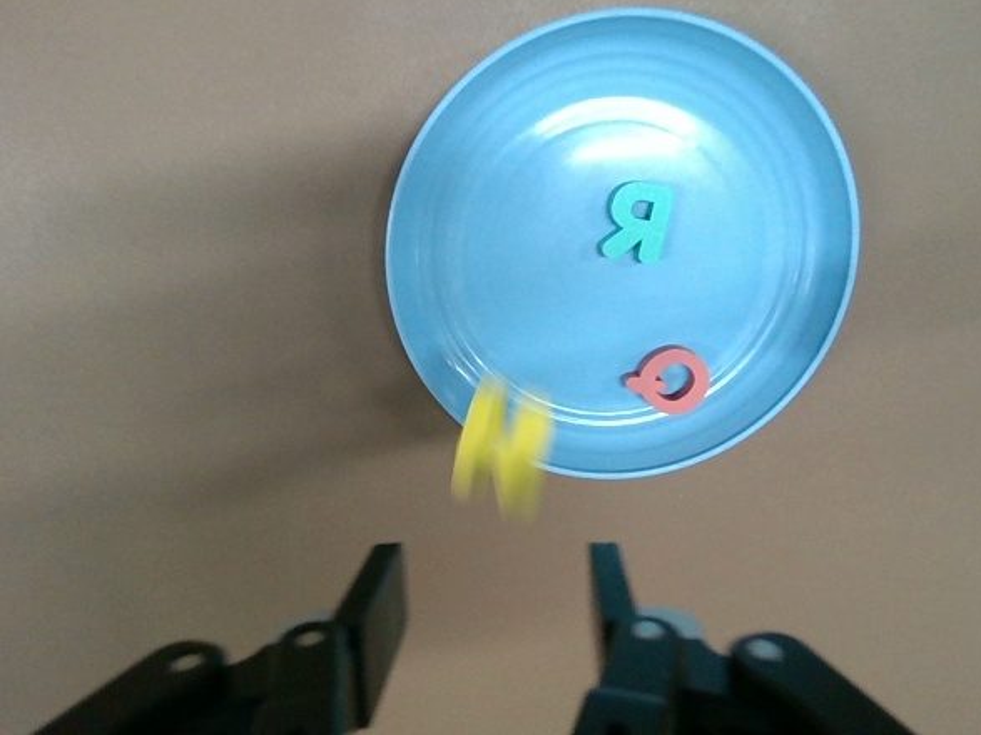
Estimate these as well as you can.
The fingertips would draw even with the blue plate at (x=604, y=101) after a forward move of 11.7 cm.
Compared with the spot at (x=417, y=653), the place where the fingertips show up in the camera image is higher.
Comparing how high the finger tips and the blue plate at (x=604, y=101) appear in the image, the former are lower.
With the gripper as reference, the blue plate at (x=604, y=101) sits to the right.
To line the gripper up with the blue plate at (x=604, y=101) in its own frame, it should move 3.9 cm to the right and 14.4 cm up.
